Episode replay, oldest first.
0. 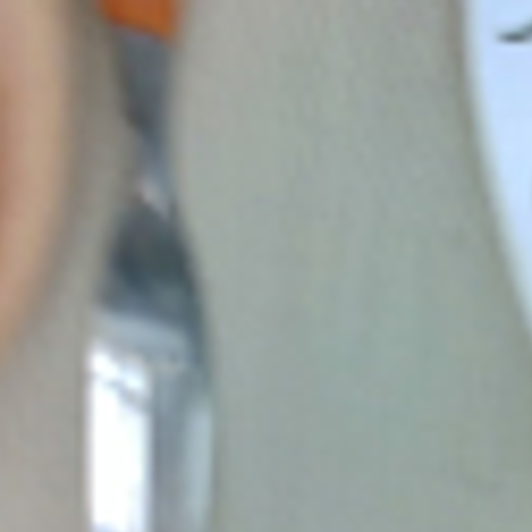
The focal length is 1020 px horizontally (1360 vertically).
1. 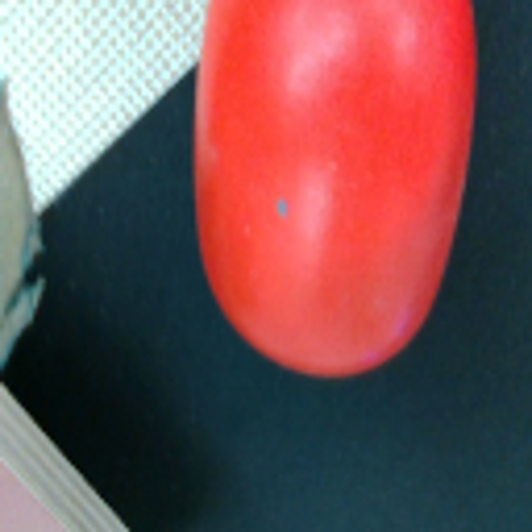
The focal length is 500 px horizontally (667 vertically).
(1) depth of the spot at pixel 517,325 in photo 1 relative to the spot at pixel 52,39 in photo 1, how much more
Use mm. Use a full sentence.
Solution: Relative to the spot at pixel 52,39 in photo 1, the spot at pixel 517,325 in photo 1 is further back by 36 mm.
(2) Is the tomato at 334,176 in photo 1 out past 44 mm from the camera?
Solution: Yes
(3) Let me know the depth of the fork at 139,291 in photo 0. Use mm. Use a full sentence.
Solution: From where the picture was taken, the fork at 139,291 in photo 0 is about 236 mm away.
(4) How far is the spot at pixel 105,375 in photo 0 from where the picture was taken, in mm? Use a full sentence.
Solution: The spot at pixel 105,375 in photo 0 appears at a camera distance of 242 mm.
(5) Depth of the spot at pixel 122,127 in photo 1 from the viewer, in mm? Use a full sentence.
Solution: The spot at pixel 122,127 in photo 1 lies at roughly 121 mm from the camera.
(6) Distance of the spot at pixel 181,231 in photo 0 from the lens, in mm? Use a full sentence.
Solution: The spot at pixel 181,231 in photo 0 lies at roughly 232 mm from the camera.
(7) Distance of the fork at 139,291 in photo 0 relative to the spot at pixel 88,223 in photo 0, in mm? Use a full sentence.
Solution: From the spot at pixel 88,223 in photo 0 to the fork at 139,291 in photo 0 it is 16 mm.
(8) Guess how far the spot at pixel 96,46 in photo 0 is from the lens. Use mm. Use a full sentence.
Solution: Measured from the camera, the spot at pixel 96,46 in photo 0 is 221 mm away.
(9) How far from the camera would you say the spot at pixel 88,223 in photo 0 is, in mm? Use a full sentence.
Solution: Along the camera's viewing axis, the spot at pixel 88,223 in photo 0 is 232 mm out.
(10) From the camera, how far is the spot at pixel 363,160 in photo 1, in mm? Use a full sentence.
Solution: As far as I can tell, the spot at pixel 363,160 in photo 1 is 82 mm from the camera.
